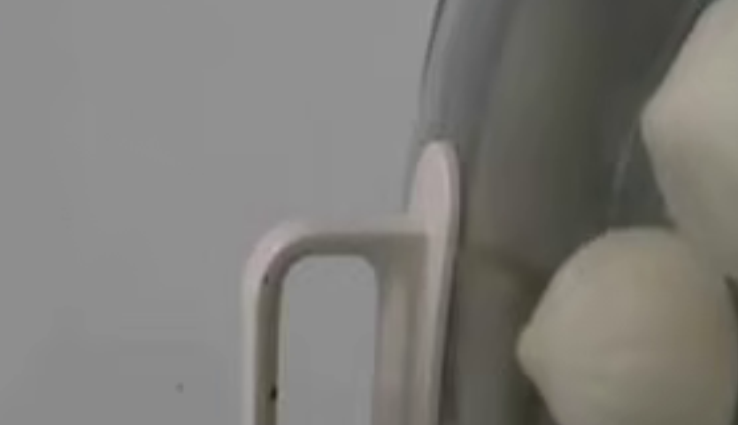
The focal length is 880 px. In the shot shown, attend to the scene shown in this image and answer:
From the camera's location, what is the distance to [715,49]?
21.9 cm

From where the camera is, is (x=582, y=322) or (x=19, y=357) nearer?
(x=582, y=322)

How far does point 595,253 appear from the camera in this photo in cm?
29.3

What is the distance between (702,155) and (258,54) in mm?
337

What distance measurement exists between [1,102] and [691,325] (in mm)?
388

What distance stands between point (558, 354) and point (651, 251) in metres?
0.041

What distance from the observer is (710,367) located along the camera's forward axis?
0.263m

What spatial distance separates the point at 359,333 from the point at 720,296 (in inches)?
11.37

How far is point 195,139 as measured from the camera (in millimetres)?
510

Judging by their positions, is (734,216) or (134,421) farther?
(134,421)

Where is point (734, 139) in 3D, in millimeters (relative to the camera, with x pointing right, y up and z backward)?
(79, 15, -211)

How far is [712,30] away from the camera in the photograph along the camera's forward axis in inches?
8.78

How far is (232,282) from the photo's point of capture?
0.520 metres

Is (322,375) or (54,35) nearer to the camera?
(54,35)

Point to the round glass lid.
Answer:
(553, 126)

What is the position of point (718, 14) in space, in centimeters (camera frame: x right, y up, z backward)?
(8.1, 4.6, -22.9)

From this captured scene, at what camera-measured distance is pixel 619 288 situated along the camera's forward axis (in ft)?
0.910

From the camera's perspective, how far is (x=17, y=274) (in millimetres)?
495
